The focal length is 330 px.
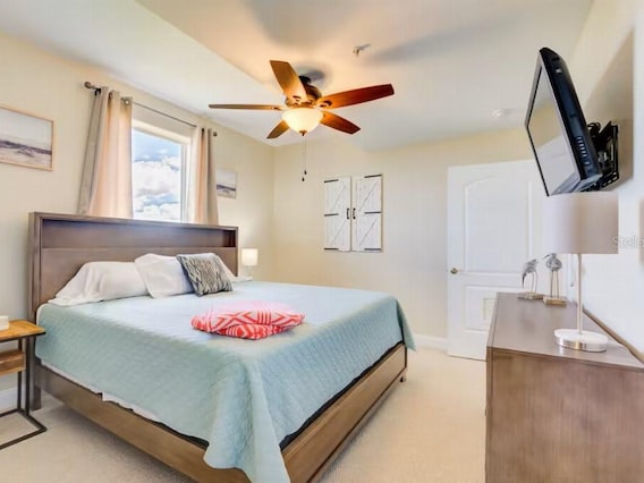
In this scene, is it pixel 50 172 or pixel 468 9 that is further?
pixel 50 172

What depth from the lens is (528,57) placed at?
2173mm

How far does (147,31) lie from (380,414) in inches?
123

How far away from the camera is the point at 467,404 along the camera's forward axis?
2.52 m

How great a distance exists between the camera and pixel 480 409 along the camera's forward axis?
2437mm

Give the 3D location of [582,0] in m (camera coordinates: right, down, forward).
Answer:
(1.30, -1.20, 1.66)

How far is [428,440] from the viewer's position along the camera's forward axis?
6.72 ft

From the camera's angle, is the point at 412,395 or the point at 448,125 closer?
the point at 412,395

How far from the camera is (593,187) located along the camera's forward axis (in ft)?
5.30

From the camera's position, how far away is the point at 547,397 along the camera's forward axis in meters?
1.07

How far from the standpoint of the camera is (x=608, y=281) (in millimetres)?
1487

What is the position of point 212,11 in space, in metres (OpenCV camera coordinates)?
(-0.57, -1.20, 1.71)

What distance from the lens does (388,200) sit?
13.7ft

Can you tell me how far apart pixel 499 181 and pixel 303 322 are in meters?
2.76

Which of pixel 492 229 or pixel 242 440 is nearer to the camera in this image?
pixel 242 440

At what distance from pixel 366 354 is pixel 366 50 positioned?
6.43ft

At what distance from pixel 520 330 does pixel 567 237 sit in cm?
48

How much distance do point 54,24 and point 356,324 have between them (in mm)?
2810

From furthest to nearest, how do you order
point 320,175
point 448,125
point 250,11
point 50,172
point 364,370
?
1. point 320,175
2. point 448,125
3. point 50,172
4. point 364,370
5. point 250,11

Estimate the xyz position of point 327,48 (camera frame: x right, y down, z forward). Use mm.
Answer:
(31, -1223, 2075)

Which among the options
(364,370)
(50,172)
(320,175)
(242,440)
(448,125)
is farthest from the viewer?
(320,175)

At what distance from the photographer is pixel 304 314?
2014 millimetres

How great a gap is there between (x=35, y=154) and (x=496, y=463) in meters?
3.36
